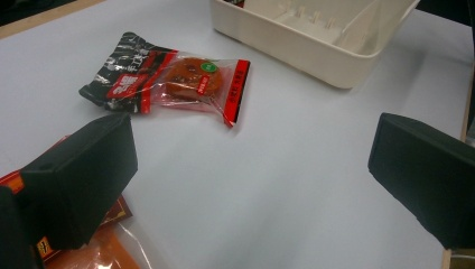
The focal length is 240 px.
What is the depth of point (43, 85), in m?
0.26
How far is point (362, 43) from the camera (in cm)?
32.9
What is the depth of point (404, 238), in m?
0.18
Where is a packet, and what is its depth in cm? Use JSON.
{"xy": [149, 75], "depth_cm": 25.5}
